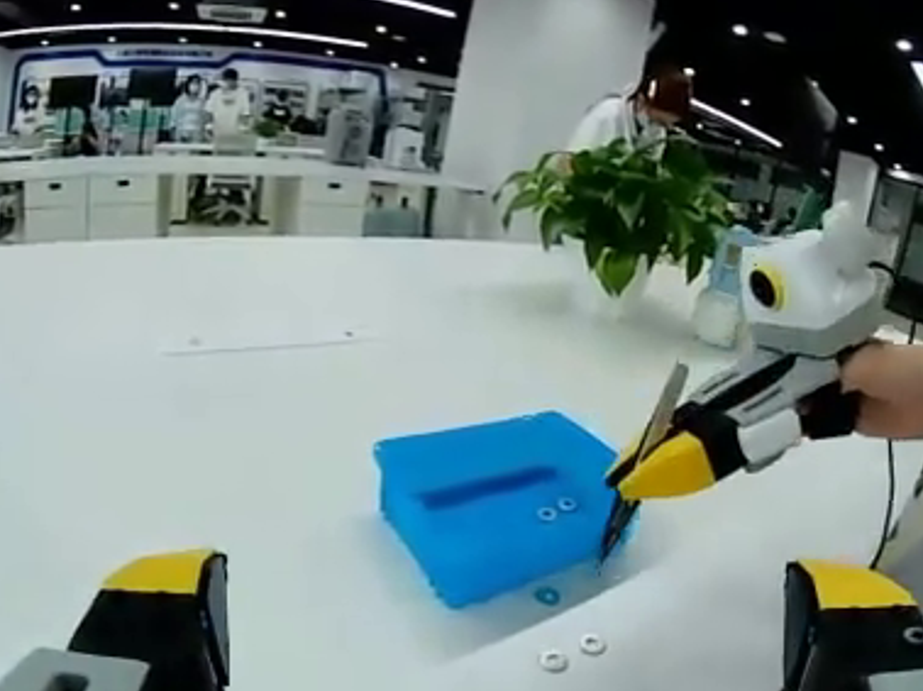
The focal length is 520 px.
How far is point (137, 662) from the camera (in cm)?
4.8
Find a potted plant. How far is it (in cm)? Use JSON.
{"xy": [643, 203], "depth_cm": 76.1}
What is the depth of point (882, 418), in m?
0.238
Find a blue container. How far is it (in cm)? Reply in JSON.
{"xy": [496, 504], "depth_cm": 36.9}
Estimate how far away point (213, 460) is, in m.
0.343
